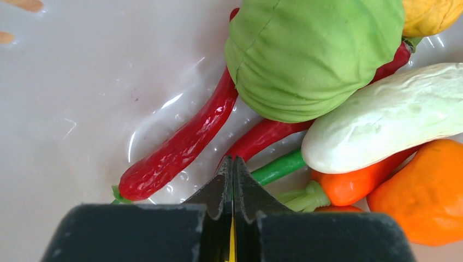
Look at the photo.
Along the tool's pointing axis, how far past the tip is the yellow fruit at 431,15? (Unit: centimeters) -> around 6.4 cm
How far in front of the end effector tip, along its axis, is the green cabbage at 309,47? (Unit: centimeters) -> around 1.1 cm
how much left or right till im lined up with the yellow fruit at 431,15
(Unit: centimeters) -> right by 12.0 cm
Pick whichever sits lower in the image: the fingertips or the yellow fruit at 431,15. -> the fingertips
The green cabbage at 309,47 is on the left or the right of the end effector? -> right
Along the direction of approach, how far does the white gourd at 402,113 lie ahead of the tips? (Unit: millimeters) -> around 16 mm
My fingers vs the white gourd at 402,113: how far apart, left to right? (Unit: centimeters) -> right by 10.0 cm
